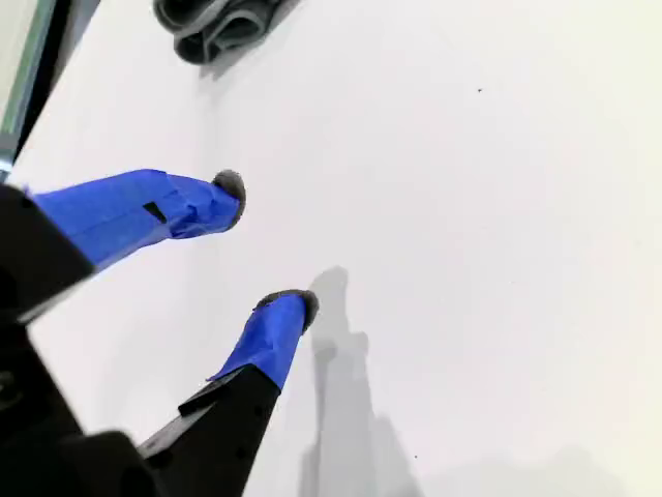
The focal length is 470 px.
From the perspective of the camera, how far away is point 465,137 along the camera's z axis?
0.465ft

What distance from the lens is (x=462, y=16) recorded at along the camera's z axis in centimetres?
15.0
